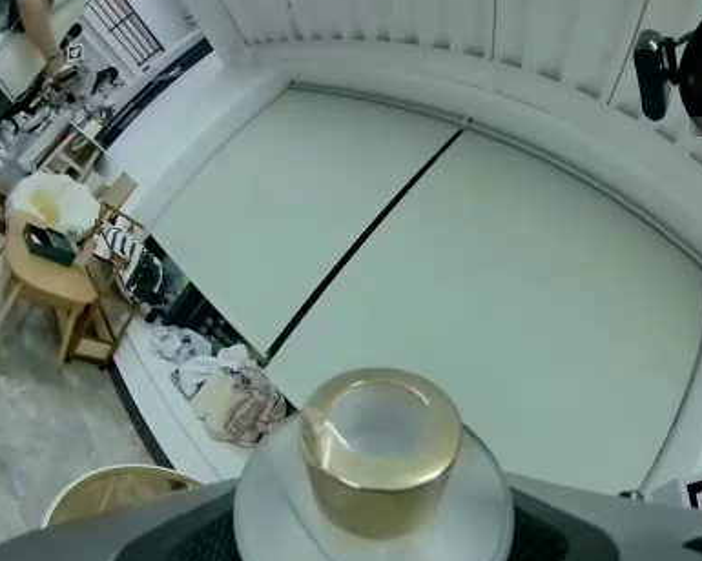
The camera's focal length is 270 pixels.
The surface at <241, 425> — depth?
100.4 cm
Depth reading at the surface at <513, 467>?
80.5 cm
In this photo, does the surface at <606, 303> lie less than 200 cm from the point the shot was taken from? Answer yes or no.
yes
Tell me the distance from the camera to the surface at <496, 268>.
120.0 cm
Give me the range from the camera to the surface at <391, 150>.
171.4 cm
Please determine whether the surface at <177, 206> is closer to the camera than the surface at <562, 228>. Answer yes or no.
no
